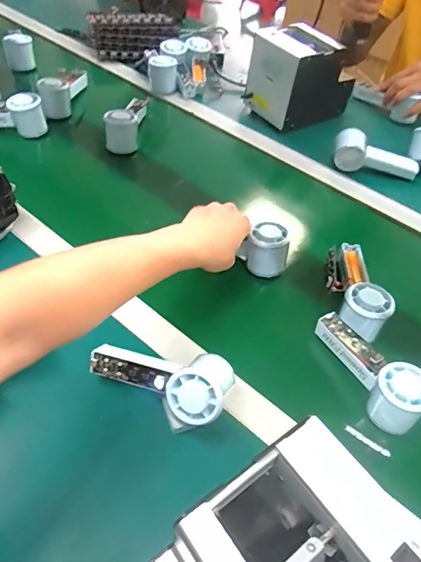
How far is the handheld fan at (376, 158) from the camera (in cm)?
78.5
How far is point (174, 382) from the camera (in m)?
0.417
